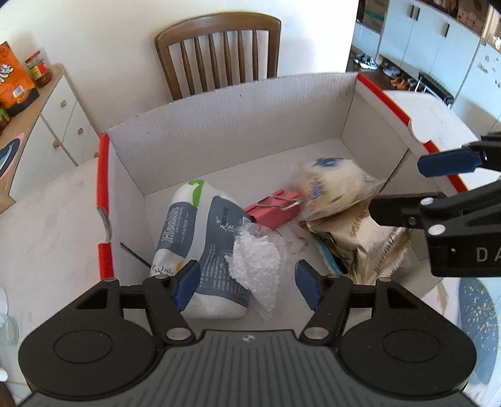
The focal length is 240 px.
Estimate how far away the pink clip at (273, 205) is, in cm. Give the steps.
Actual size ≈ 3.1 cm
Opposite edges: (268, 196), (283, 223)
Size in pixels = √((283 − 268)² + (223 − 196)²) = 31 px
Distance from the camera = focal length × actual size / size in pixels = 240 × 3.1 / 31 = 24.0 cm
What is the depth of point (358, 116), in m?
0.249
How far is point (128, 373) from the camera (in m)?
0.040
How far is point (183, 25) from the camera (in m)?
0.606
